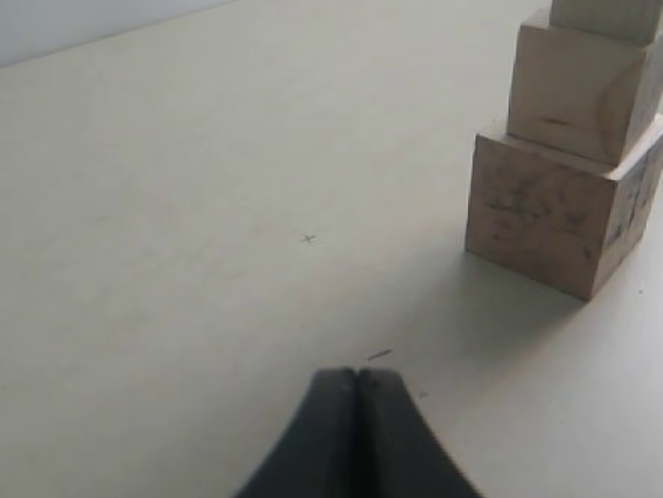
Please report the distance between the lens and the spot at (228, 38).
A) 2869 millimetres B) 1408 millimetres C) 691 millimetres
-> C
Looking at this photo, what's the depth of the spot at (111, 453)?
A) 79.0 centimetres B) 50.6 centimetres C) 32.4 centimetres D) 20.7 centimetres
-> C
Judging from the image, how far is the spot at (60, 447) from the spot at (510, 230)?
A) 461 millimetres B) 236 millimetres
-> B
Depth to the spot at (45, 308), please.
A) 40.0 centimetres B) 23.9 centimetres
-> A
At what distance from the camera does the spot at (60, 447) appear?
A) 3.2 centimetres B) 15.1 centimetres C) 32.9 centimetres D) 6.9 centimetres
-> C
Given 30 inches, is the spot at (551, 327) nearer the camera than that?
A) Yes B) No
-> A
